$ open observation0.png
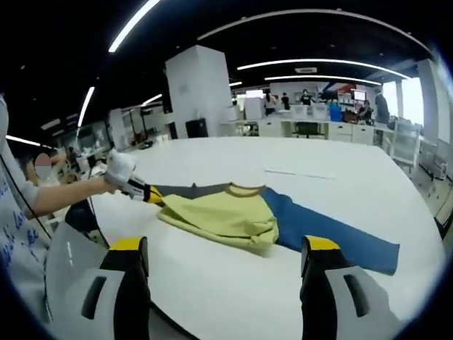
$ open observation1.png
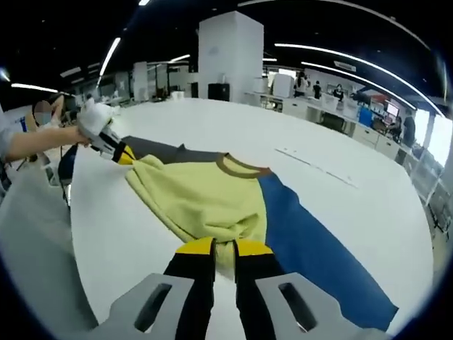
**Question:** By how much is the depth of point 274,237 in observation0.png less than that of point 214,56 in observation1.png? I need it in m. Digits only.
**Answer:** 2.17

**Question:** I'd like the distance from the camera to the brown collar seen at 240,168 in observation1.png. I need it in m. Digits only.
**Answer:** 0.36

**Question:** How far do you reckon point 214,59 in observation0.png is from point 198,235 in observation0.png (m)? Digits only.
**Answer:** 3.58

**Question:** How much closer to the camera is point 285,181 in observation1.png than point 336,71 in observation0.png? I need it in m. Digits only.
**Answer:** 3.55

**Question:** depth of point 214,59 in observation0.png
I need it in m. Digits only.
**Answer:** 2.77

